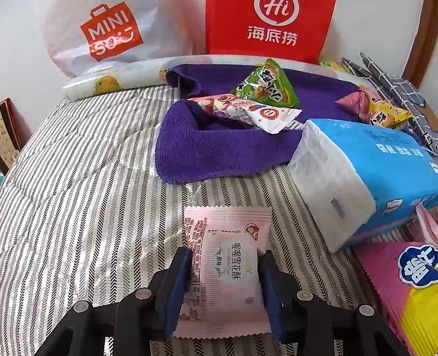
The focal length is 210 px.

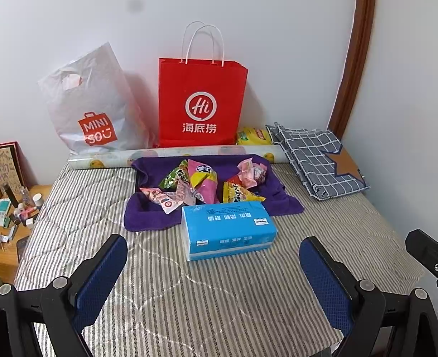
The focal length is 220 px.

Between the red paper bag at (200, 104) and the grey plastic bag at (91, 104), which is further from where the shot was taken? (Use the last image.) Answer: The red paper bag
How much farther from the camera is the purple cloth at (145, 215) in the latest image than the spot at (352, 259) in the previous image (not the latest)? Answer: 269 mm
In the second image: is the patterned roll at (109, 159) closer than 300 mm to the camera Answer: No
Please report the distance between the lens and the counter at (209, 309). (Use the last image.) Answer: 293 mm
